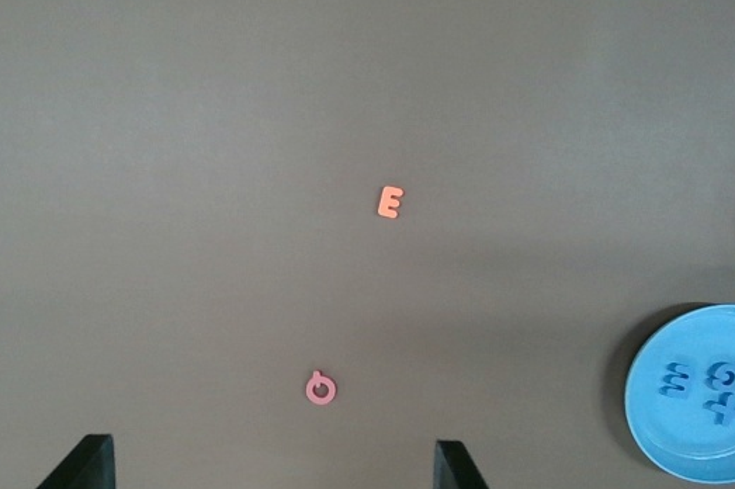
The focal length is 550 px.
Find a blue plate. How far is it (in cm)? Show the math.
Position in the image: (690, 381)
Endpoints: (690, 312), (690, 479)
Size in the image = 479 - 312 = 167 px
Physical size ~ 18.2 cm
Distance from the camera = focal length * physical size / size in the image = 550 * 18.2 / 167 = 59.9 cm
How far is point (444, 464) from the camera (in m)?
0.14
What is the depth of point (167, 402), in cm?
62.5
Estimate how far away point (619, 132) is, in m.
0.56
